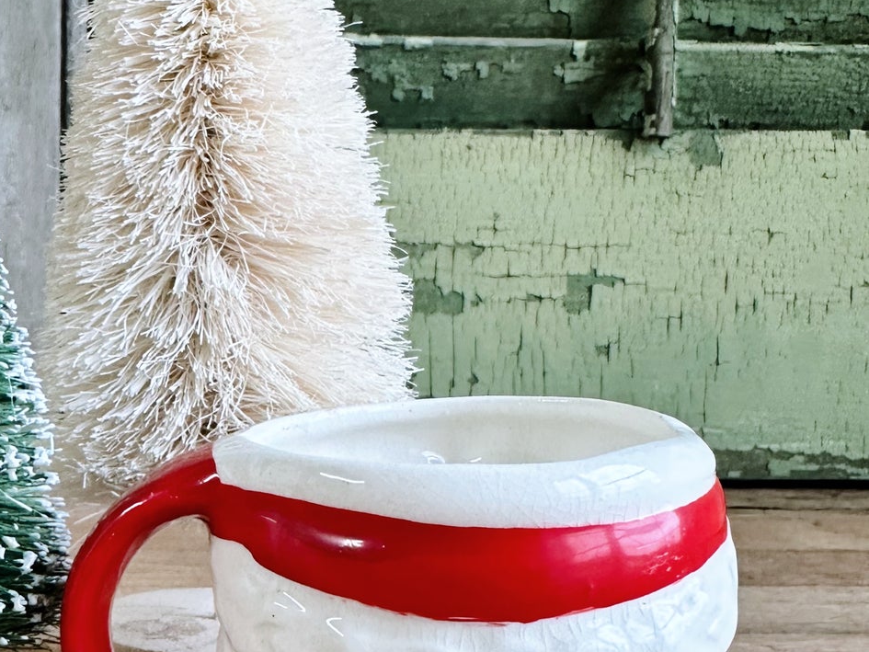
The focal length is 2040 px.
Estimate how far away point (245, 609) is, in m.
0.300
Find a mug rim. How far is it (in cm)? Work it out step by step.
Pixel: (476, 484)
Endpoints: (214, 456), (714, 470)
Size in the image = sqrt((714 - 214)^2 + (470 - 456)^2) = 500 px
Real size: about 7.0 cm
Depth = focal length * real size / size in the image = 2040 * 7.0 / 500 = 28.6 cm
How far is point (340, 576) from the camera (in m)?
0.287
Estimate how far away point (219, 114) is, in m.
0.405
